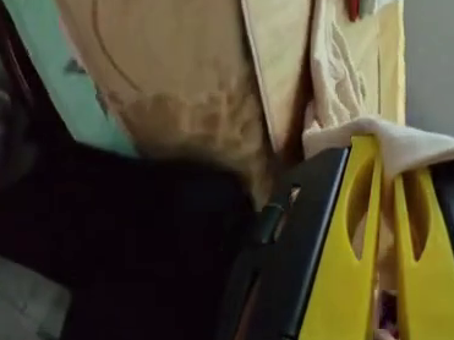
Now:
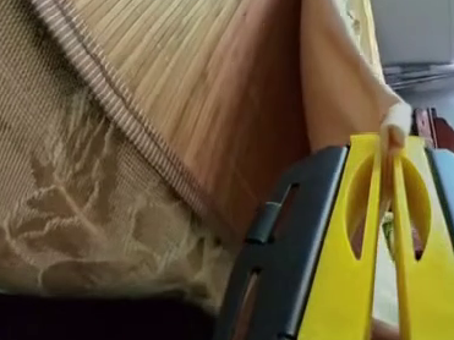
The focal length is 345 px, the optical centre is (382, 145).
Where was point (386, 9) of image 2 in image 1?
[421, 86]
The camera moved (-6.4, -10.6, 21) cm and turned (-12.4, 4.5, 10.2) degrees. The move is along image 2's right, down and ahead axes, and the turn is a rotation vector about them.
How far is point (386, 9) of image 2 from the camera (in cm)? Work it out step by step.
In image 1: (421, 86)
Lens distortion: too large to triangulate
Depth by eye ≈ 264.9 cm
